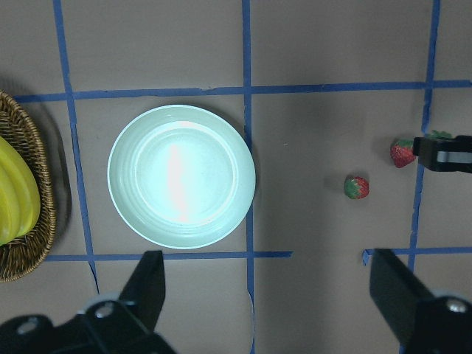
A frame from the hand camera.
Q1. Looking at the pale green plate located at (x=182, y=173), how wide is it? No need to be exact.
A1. About 19 centimeters.

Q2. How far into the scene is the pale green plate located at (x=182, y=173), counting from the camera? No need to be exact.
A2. About 47 centimeters.

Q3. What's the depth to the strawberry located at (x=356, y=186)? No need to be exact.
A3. About 45 centimeters.

